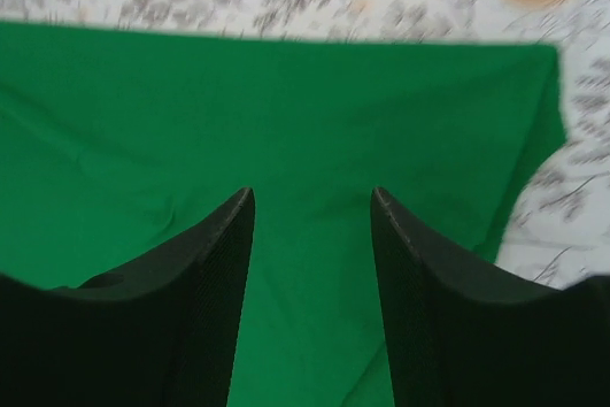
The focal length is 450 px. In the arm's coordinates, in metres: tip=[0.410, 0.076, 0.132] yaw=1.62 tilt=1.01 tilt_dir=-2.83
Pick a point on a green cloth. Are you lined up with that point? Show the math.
Green cloth: pixel (97, 143)
Spot straight below the gripper: (390, 190)
Gap right in the picture ≈ -0.220 m
Gap up in the picture ≈ 0.033 m
Picture right, in the arm's axes = (cos(yaw), sin(yaw)) = (cos(1.62), sin(1.62)) = (-0.049, 0.999)
Picture up, in the arm's axes = (-sin(yaw), cos(yaw)) = (-0.999, -0.049)
Move = gap right * picture right + gap up * picture up = -0.220 * (-0.049, 0.999) + 0.033 * (-0.999, -0.049) = (-0.022, -0.221) m
Goal = tip + move = (0.410, 0.076) + (-0.022, -0.221) = (0.388, -0.145) m
Length of the move = sqrt((-0.022)^2 + (-0.221)^2) = 0.222 m
Lined up (within 0.02 m)? 0.222 >= 0.02, so no
